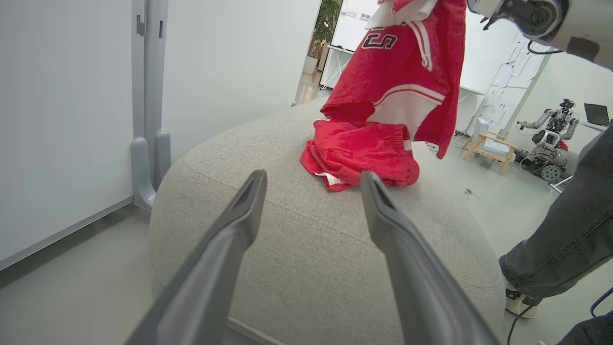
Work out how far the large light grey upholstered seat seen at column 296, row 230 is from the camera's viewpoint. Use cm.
29.9 centimeters
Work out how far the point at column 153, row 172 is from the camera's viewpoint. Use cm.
60.5 centimeters
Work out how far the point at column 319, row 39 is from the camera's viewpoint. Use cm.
402.4 centimeters
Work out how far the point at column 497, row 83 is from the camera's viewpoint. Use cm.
293.3 centimeters
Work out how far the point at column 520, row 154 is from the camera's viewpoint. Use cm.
259.5 centimeters
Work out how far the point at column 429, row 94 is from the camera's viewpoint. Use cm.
36.2 centimeters
